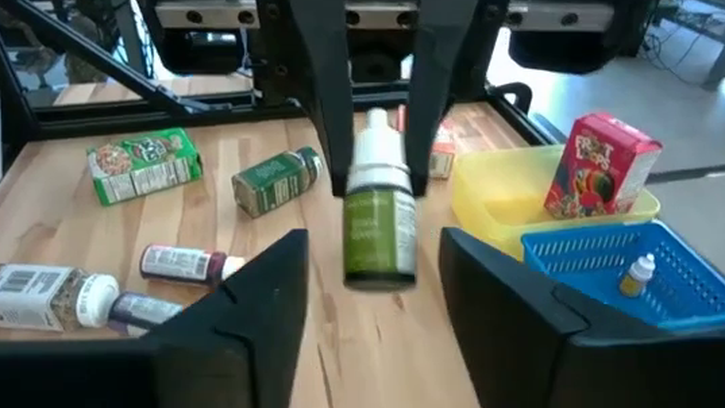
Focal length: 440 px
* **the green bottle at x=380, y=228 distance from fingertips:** 0.012 m
